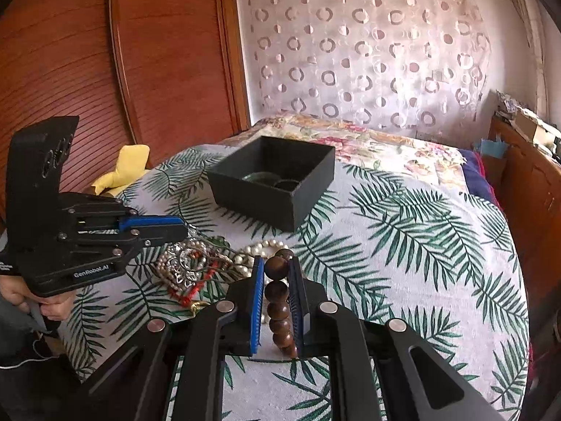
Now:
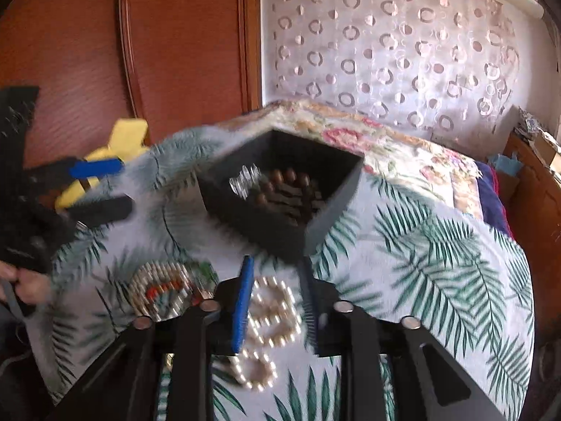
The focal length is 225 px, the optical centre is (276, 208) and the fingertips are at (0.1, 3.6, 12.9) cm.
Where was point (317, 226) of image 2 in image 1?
[302, 196]
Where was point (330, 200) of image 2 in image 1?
[310, 173]
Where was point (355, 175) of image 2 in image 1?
[330, 161]
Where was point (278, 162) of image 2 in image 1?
[271, 164]
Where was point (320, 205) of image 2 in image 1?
[302, 179]
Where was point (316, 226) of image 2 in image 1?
[300, 195]
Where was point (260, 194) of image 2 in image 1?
[257, 182]
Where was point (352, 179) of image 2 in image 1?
[327, 163]
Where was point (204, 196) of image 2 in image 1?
[213, 189]
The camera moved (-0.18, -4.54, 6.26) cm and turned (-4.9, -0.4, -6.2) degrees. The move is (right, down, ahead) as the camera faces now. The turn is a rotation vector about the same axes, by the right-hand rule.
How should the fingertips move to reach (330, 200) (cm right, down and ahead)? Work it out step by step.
Same point in image 1: (310, 173)
Lens distortion: small
Corrected for the turn = (310, 173) rotated by (4.9, 0.4, 6.2) degrees = (317, 157)
Disparity in y = 157 − 200 = -43 px
Pixels from centre = 157 − 208 = -51 px
Depth = (focal length × move down − pixels from centre × move ahead) ÷ disparity = (225 × (-4.54) − (-51) × 6.26) ÷ (-43) = (-1021.5 − (-319.26)) ÷ (-43) = -702.24 ÷ (-43) = 16.3 cm
Right of the camera = (x − centre x) × depth ÷ focal length = (330 − 276) × 16.3 ÷ 225 = 3.9 cm
Down from the camera = (y − centre y) × depth ÷ focal length = (200 − 208) × 16.3 ÷ 225 = -0.6 cm
From the fingertips = (right, down, depth) − fingertips = (3.9, -0.6, 16.3) − (0.1, 3.6, 12.9) = (3.8, -4.2, 3.4) cm
Between the fingers? no
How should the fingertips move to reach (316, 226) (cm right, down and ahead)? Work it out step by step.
Same point in image 1: (300, 195)
Lens distortion: small
Corrected for the turn = (300, 195) rotated by (4.9, 0.4, 6.2) degrees = (304, 178)
Disparity in y = 178 − 226 = -48 px
Pixels from centre = 178 − 208 = -30 px
Depth = (focal length × move down − pixels from centre × move ahead) ÷ disparity = (225 × (-4.54) − (-30) × 6.26) ÷ (-48) = (-1021.5 − (-187.8)) ÷ (-48) = -833.7 ÷ (-48) = 17.4 cm
Right of the camera = (x − centre x) × depth ÷ focal length = (316 − 276) × 17.4 ÷ 225 = 3.1 cm
Down from the camera = (y − centre y) × depth ÷ focal length = (226 − 208) × 17.4 ÷ 225 = 1.4 cm
From the fingertips = (right, down, depth) − fingertips = (3.1, 1.4, 17.4) − (0.1, 3.6, 12.9) = (3.0, -2.2, 4.5) cm
Between the fingers? no
